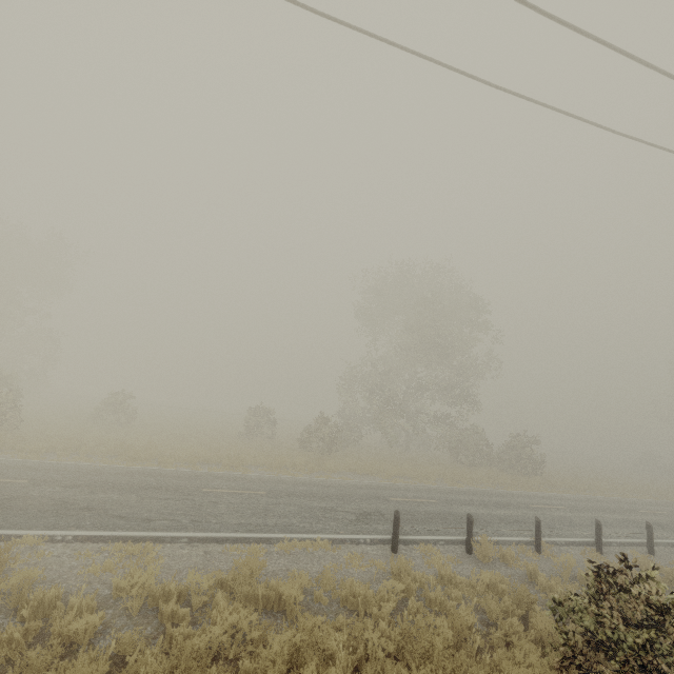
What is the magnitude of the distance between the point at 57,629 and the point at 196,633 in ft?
5.90

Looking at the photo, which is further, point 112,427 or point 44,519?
point 112,427

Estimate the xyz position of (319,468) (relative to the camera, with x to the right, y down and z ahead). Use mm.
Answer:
(-1057, 7976, 20500)

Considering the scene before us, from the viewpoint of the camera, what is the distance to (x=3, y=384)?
22156mm

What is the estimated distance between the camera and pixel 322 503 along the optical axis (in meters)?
12.2

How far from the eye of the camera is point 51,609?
17.4 ft

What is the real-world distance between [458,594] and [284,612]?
3758 mm

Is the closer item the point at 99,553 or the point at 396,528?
the point at 99,553

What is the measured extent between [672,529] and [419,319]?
1934cm

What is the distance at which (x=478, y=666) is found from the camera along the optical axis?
17.0 ft

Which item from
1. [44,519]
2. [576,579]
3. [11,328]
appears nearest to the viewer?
[44,519]

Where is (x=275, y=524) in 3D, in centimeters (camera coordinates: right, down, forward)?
(-178, 544, 976)

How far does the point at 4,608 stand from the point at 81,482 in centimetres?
650

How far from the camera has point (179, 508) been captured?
393 inches

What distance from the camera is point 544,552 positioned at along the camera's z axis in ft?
34.8

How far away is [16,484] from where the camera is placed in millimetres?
10094

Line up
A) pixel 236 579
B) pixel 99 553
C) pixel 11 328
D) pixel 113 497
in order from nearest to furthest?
1. pixel 236 579
2. pixel 99 553
3. pixel 113 497
4. pixel 11 328

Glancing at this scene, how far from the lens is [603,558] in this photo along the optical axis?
10.9 metres

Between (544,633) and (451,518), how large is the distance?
6.45 m

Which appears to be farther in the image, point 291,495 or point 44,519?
point 291,495

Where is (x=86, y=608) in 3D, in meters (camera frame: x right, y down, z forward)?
(-4.01, 4.35, 5.40)

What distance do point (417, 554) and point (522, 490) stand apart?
51.6ft

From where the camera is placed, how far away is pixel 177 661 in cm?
448
